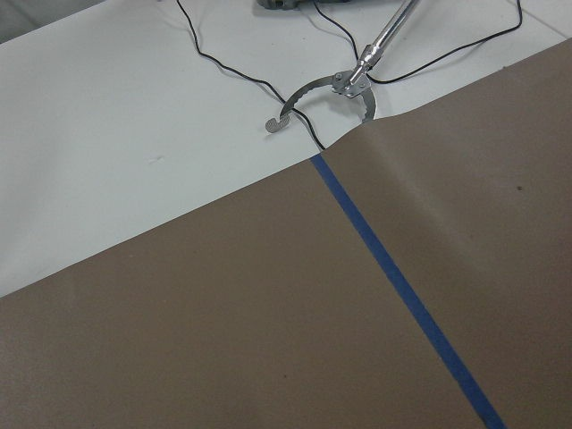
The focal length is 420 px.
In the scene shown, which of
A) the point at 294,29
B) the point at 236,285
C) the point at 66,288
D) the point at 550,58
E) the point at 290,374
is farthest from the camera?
the point at 294,29

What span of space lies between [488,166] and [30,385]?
39.0 centimetres

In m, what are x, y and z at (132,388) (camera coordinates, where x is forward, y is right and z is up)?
(0.290, -0.107, -0.120)

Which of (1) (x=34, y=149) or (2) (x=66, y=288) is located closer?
(2) (x=66, y=288)

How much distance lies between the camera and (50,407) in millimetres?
293

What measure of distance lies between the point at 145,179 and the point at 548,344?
46.5cm

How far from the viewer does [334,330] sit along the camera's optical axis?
0.286 meters

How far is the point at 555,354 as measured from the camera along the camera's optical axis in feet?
0.830

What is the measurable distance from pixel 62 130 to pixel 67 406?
46.4 centimetres

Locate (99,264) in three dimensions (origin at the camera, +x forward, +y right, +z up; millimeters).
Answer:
(352, -158, -40)

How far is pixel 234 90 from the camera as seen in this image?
2.002 ft

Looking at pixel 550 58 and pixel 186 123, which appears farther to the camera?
pixel 186 123

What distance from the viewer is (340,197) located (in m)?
0.345

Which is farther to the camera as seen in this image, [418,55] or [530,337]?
[418,55]

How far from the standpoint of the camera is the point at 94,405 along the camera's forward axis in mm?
288

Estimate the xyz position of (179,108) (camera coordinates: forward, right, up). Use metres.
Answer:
(0.608, -0.157, 0.158)

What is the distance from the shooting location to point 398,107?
1.759 feet

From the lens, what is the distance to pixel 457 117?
0.370 m

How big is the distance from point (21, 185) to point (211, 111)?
28.2 centimetres

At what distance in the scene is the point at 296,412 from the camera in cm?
26.3

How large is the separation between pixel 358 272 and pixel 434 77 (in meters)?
0.368

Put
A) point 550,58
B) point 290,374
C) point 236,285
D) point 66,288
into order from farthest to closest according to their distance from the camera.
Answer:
1. point 550,58
2. point 66,288
3. point 236,285
4. point 290,374

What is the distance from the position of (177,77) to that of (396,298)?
0.517 metres
